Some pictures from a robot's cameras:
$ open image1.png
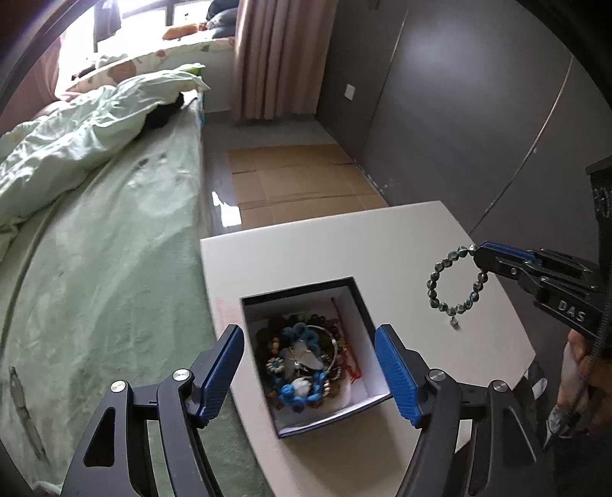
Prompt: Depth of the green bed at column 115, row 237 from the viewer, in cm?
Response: 25.7

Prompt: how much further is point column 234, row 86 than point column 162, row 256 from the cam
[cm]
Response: 81.8

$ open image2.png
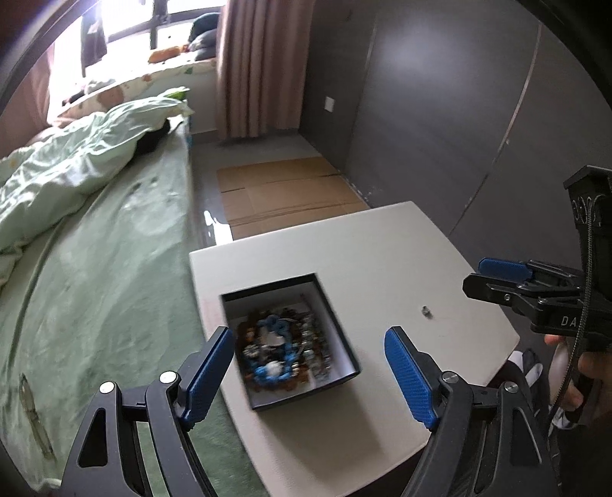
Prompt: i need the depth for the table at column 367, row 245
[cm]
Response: 36.5

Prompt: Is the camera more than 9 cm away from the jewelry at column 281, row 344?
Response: Yep

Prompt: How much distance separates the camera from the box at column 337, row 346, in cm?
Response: 21.8

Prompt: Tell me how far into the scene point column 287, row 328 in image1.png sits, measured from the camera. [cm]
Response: 20.5

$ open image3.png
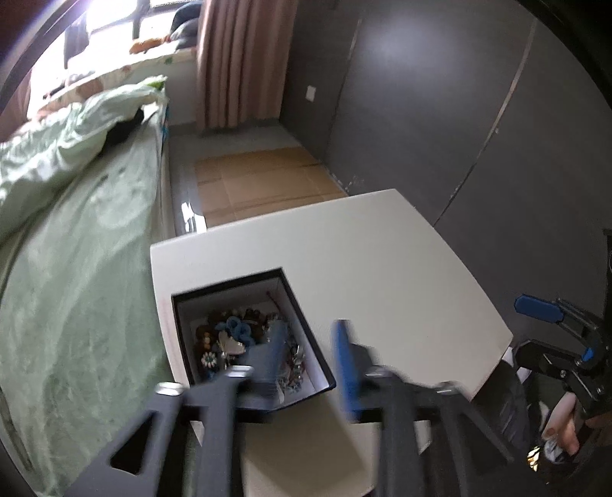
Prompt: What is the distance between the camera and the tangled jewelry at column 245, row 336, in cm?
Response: 19.5

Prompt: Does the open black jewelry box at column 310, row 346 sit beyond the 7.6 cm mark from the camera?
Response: Yep

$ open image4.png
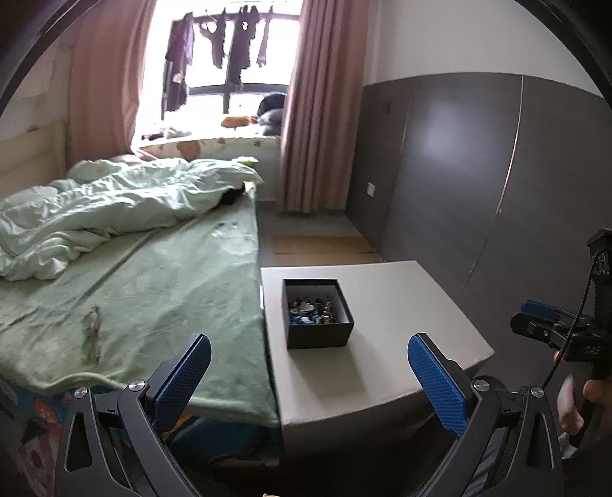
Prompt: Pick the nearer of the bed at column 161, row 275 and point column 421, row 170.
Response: bed at column 161, row 275

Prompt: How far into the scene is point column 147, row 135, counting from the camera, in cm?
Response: 166.0

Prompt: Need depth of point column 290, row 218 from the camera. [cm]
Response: 189.1

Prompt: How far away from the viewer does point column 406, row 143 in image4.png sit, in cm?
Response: 111.0

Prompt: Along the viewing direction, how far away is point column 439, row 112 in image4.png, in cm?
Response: 81.5

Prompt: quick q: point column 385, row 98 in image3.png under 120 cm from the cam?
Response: Yep

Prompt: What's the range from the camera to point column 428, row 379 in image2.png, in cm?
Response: 7.0

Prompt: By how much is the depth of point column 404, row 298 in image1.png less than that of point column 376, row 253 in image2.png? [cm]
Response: 7.8

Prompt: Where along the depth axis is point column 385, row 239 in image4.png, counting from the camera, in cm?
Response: 142.5

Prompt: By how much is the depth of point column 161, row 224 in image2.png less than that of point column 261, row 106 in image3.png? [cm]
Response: 98.0

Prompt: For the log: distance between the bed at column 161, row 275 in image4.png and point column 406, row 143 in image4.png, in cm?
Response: 130.9

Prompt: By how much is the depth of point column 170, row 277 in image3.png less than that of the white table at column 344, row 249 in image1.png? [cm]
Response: 6.2

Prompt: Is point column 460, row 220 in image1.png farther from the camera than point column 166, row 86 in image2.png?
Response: Nope

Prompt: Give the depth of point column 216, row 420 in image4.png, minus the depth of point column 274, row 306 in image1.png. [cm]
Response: 4.5

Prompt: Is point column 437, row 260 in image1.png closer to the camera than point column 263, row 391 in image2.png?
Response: Nope

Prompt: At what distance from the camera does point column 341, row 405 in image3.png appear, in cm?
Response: 19.8

